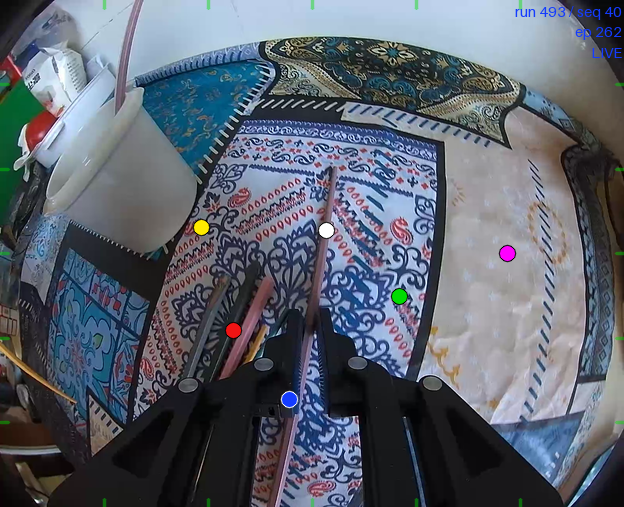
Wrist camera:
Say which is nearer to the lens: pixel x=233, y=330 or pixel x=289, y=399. pixel x=289, y=399
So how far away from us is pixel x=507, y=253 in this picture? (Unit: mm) approx. 120 millimeters
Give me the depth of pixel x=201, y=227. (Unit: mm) approx. 160 millimeters
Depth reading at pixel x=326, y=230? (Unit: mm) approx. 144 millimeters
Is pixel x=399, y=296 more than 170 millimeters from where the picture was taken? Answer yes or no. no
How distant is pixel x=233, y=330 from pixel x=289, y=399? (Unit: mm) approx. 75 millimeters
